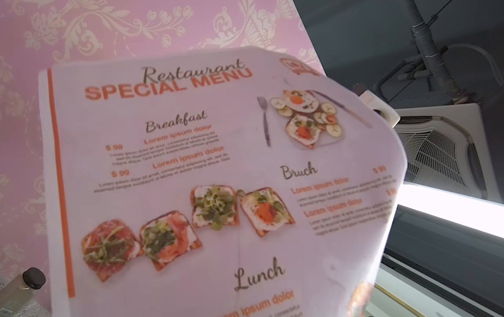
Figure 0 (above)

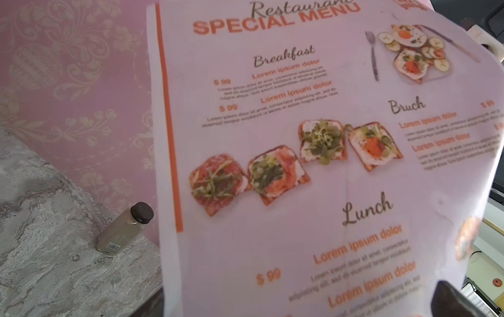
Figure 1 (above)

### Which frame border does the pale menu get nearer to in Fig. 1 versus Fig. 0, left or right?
Right.

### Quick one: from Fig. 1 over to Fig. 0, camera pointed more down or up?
Up.

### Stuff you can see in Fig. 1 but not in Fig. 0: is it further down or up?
Down.

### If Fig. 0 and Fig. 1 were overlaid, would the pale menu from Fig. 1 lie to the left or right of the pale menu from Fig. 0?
Right.

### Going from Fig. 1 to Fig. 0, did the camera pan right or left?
Right.

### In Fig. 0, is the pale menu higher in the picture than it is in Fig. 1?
No.

